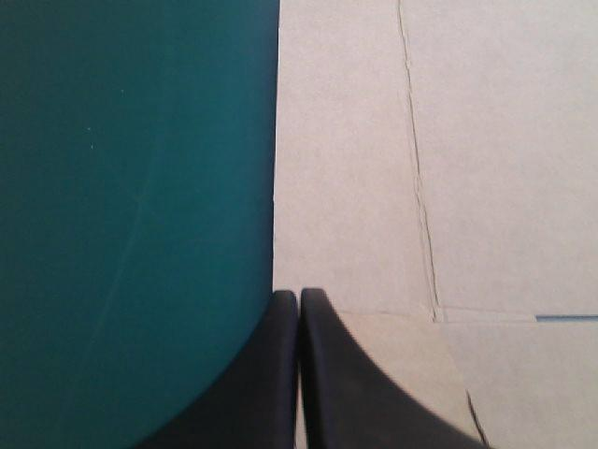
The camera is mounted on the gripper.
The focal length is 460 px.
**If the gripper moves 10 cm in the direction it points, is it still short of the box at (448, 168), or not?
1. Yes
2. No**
1. Yes

